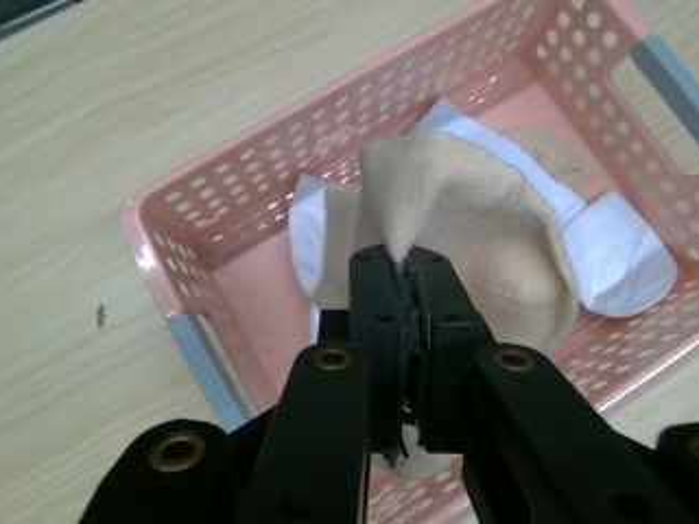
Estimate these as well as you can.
Input: Looking at this photo, what's the depth of the sock at x=457, y=206?
Output: Close to 13.3 cm.
Input: How far away does the basket at x=219, y=186 sit from the point where this was shot?
Output: I'd say 27.2 cm.
Input: Distance from the basket at x=219, y=186 to the sock at x=457, y=206?
Output: 17.6 cm
